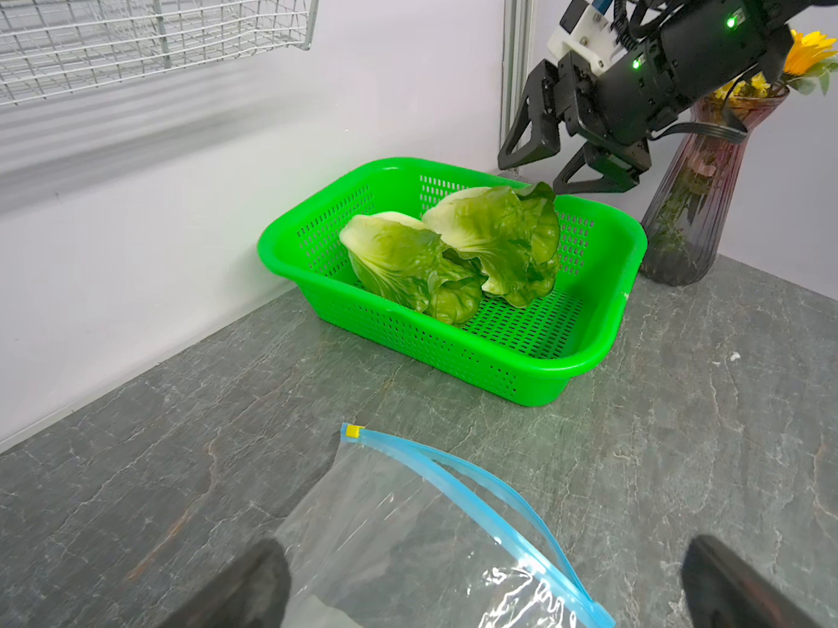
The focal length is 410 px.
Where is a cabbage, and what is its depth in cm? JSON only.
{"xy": [402, 265], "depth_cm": 40.7}
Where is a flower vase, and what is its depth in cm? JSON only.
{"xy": [683, 220], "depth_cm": 49.8}
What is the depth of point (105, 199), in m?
0.387
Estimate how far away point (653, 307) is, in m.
0.508
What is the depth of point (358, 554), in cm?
31.1
